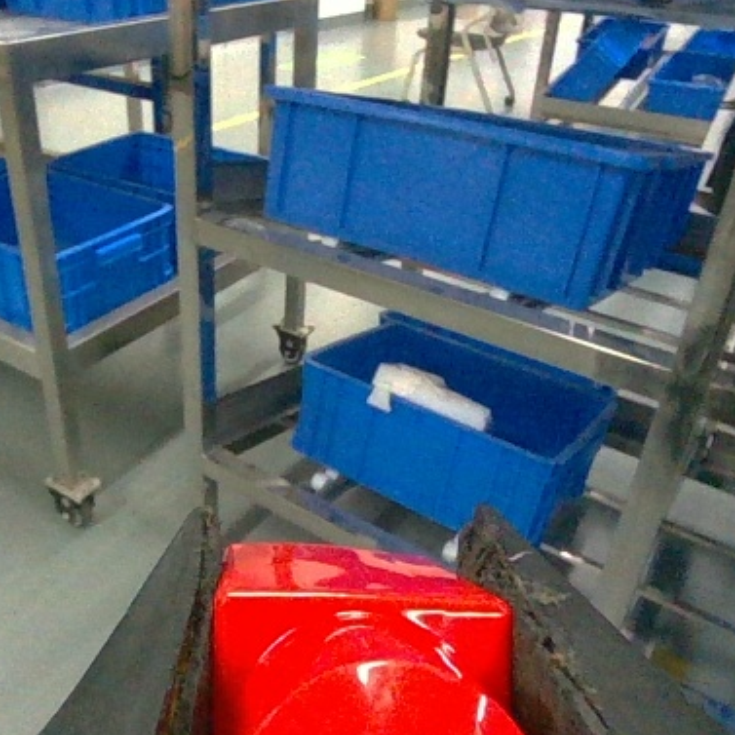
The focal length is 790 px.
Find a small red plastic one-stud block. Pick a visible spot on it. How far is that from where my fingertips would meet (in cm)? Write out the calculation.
Where the fingertips would meet: pixel (335, 535), depth ≈ 10.1 cm
Small red plastic one-stud block: pixel (361, 661), depth ≈ 7.3 cm
Forward = object depth - fingertip depth = 7.3 - 10.1 = -2.8 cm
Right of the fingertips ≈ 0.0 cm
Down from the fingertips ≈ 0.5 cm
Total distance = √(forward² + right² + down²) = √((-2.8)² + 0.0² + 0.5²) = 2.8 cm
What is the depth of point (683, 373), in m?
0.757
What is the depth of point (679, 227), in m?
1.048
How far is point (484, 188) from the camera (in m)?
0.878
